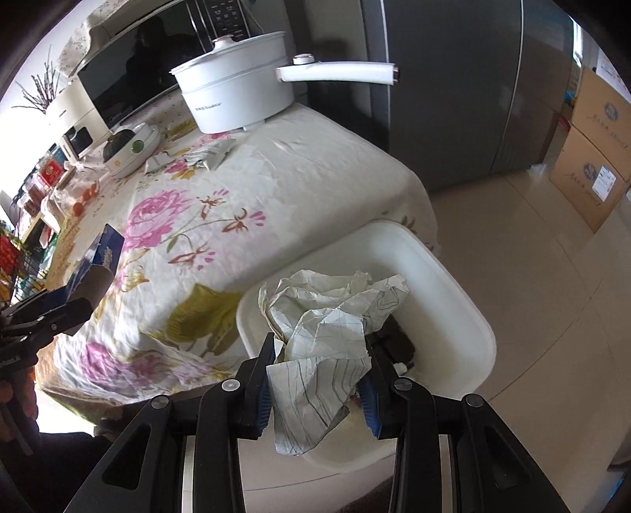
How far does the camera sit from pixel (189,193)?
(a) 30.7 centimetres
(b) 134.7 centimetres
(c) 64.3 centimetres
a

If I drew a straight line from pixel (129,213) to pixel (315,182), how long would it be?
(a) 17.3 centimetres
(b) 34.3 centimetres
b

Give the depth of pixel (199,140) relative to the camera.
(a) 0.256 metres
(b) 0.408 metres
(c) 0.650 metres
b

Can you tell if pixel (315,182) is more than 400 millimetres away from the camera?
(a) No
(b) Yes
a

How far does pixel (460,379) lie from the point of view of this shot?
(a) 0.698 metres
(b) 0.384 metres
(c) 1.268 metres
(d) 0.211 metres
d

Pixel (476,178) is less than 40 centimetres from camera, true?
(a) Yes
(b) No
b

